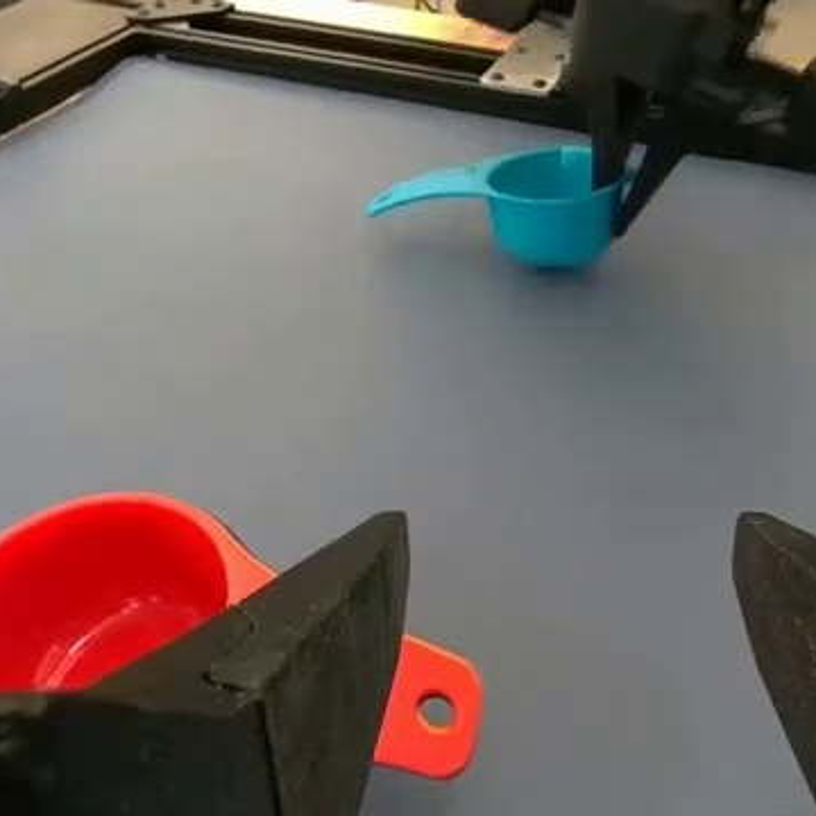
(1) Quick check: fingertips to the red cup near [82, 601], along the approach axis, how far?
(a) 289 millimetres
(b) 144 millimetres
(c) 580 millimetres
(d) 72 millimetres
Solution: (d)
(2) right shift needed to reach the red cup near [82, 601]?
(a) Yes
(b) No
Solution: (b)
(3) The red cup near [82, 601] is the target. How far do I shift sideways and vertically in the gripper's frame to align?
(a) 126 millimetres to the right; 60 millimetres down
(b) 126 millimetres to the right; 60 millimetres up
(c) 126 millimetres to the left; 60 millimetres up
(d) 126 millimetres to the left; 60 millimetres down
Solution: (d)
